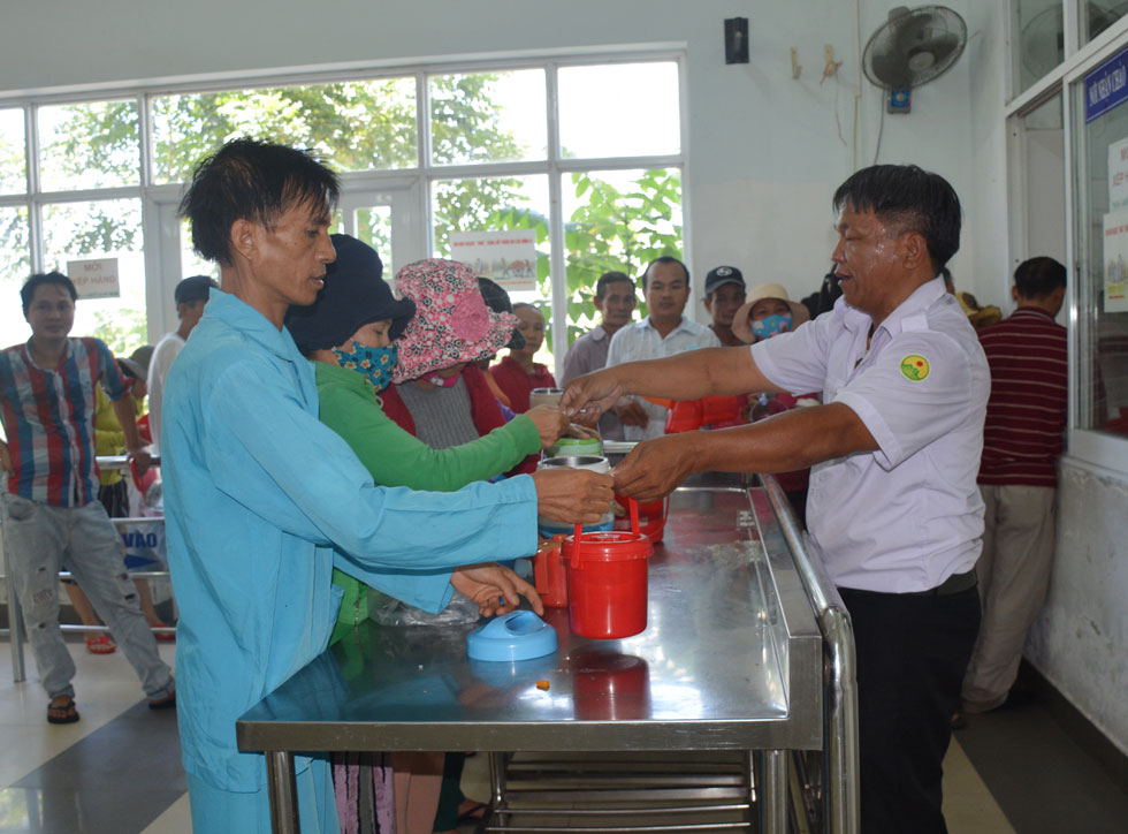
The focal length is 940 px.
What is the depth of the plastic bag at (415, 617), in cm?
166.5
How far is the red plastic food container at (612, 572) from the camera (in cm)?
143.5
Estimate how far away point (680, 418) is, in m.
2.564
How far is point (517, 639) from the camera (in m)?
1.460
